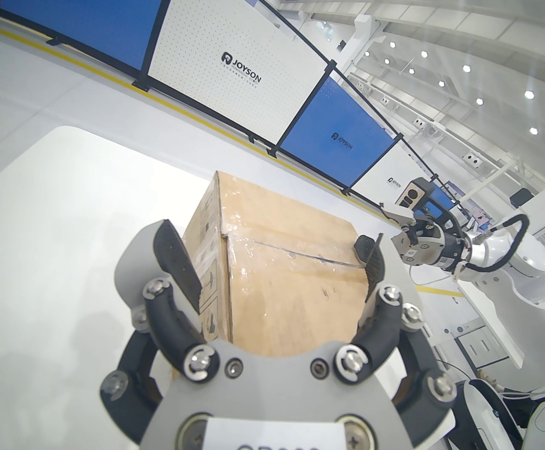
What's the depth to point (x=176, y=45) (metres)? A rough figure will do. Format: JSON
Answer:
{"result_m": 1.7}
Please compute the straight-line distance between point (x=176, y=45) and point (x=284, y=105). Answer in metres. A rough figure will do. Format: JSON
Answer:
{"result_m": 1.2}
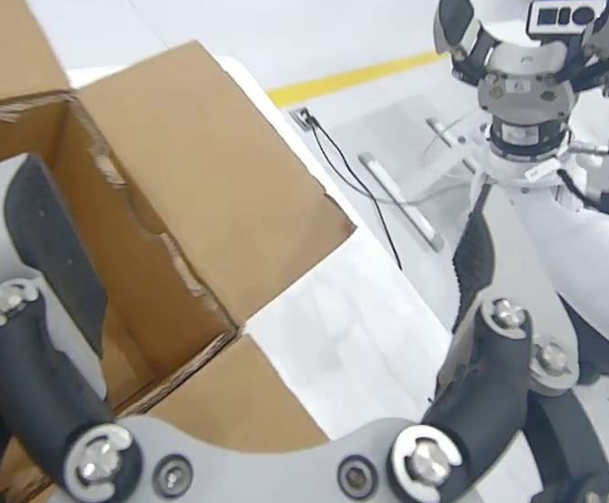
What's the depth to point (x=517, y=172) (metres)? A rough figure will do. Format: JSON
Answer:
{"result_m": 0.4}
Please compute the straight-line distance between point (x=583, y=427) and point (x=600, y=374). Answer in metres. A rough figure will do. Format: JSON
Answer:
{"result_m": 2.0}
